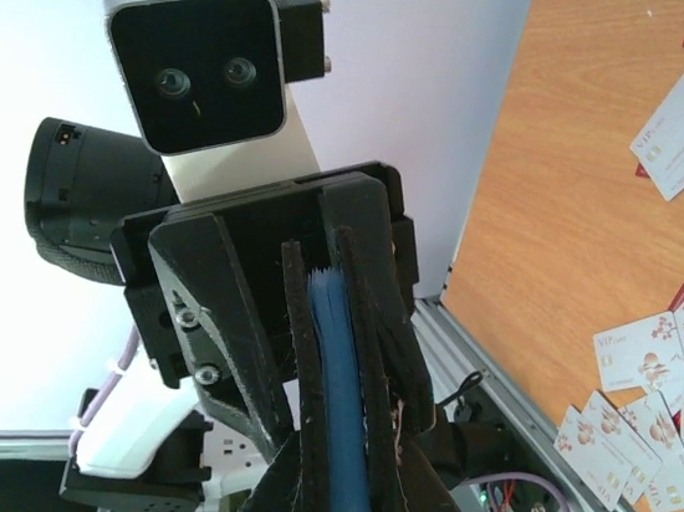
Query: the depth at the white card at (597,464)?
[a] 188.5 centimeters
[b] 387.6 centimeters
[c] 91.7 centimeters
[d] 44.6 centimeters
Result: d
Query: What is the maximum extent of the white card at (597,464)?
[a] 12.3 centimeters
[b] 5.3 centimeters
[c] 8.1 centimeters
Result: c
